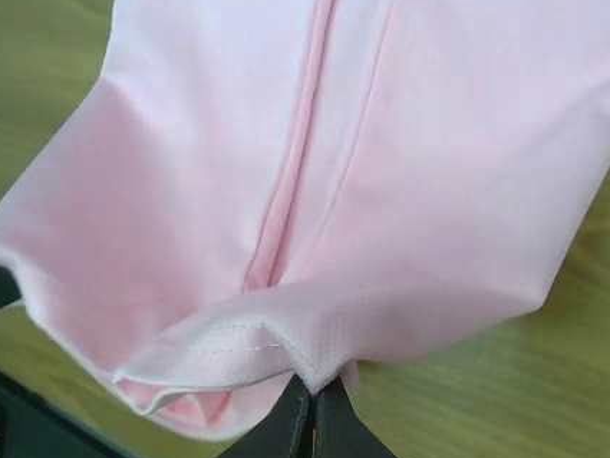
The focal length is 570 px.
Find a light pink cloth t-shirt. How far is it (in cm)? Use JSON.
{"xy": [322, 165], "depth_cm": 23.5}
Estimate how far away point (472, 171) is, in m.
0.20
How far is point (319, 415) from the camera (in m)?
0.11
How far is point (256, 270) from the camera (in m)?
0.25
